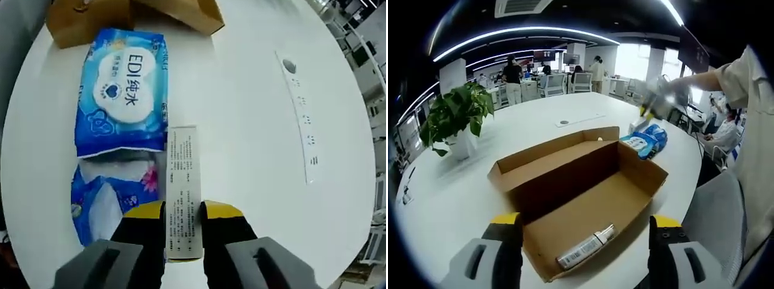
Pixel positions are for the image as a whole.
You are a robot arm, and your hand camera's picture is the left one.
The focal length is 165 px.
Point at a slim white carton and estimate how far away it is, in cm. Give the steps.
Location: (183, 187)
Endpoints: (165, 194), (200, 194)
Apparent size = 200 - 165 = 35 px
Real size ≈ 2.6 cm
Distance = focal length × real size / apparent size = 165 × 2.6 / 35 = 12.3 cm
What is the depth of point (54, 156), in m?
0.180
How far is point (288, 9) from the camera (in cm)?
41.6
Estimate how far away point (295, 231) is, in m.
0.201
